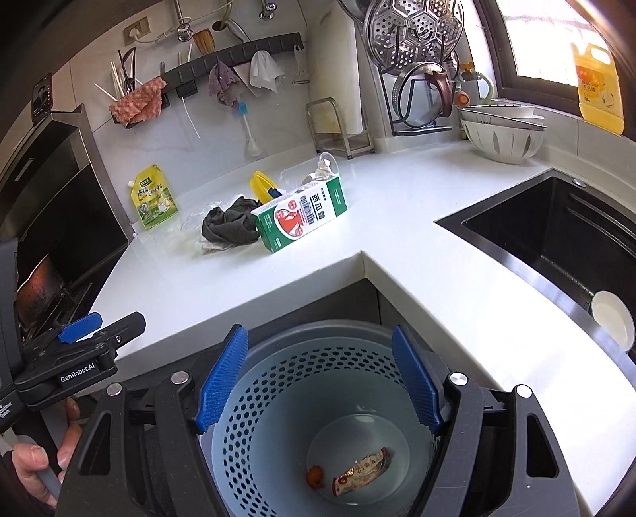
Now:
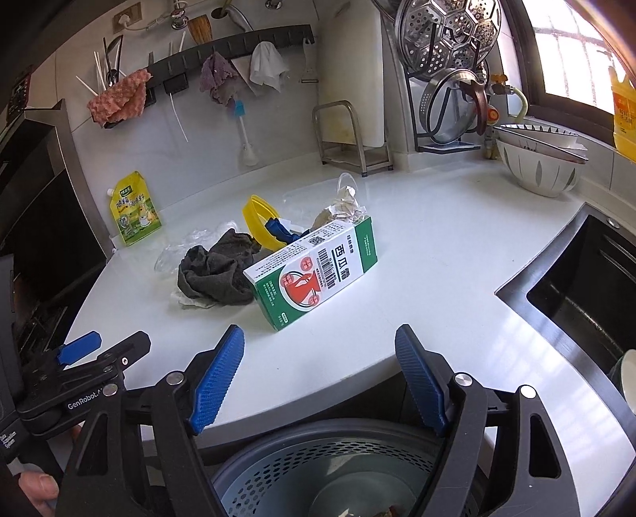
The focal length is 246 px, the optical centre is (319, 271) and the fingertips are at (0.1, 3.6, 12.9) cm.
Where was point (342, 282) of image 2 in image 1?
[319, 221]
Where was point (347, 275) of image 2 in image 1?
[323, 216]
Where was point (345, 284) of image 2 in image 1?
[322, 223]
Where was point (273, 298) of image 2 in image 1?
[270, 226]
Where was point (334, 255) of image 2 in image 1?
[312, 201]
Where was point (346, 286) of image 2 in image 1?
[323, 224]
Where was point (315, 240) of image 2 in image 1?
[298, 191]
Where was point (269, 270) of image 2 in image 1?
[267, 208]
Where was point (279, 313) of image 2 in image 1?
[274, 238]
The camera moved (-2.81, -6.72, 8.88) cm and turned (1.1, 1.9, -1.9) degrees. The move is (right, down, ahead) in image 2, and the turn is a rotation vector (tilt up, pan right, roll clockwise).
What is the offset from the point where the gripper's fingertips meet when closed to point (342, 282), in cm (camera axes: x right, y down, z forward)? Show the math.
In image 1: (319, 221)
Lens distortion: small
With the camera's turn undone = (319, 221) rotated by (-1.1, -1.9, 1.9) degrees = (312, 226)
Parallax in y = 226 - 282 = -56 px
Pixels from centre = 226 - 271 = -45 px
Depth = (focal length * move down - pixels from centre * move ahead) / parallax = (246 * (-6.72) - (-45) * 8.88) / (-56) = (-1653.12 - (-399.6)) / (-56) = -1253.52 / (-56) = 22.4 cm
Right of the camera = (x - centre x) * depth / focal length = (342 - 319) * 22.4 / 246 = 2.1 cm
Down from the camera = (y - centre y) * depth / focal length = (282 - 271) * 22.4 / 246 = 1.0 cm
From the fingertips = (right, down, depth) - fingertips = (2.1, 1.0, 22.4) - (0.1, 3.6, 12.9) = (2.0, -2.6, 9.5) cm
Is that point where the fingertips would close? no
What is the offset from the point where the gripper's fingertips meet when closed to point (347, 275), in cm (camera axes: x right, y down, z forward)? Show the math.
In image 1: (323, 216)
Lens distortion: small
With the camera's turn undone = (323, 216) rotated by (-1.1, -1.9, 1.9) degrees = (317, 221)
Parallax in y = 221 - 275 = -54 px
Pixels from centre = 221 - 271 = -50 px
Depth = (focal length * move down - pixels from centre * move ahead) / parallax = (246 * (-6.72) - (-50) * 8.88) / (-54) = (-1653.12 - (-444)) / (-54) = -1209.12 / (-54) = 22.4 cm
Right of the camera = (x - centre x) * depth / focal length = (347 - 319) * 22.4 / 246 = 2.5 cm
Down from the camera = (y - centre y) * depth / focal length = (275 - 271) * 22.4 / 246 = 0.4 cm
From the fingertips = (right, down, depth) - fingertips = (2.5, 0.4, 22.4) - (0.1, 3.6, 12.9) = (2.4, -3.2, 9.5) cm
Is that point where the fingertips would close? no
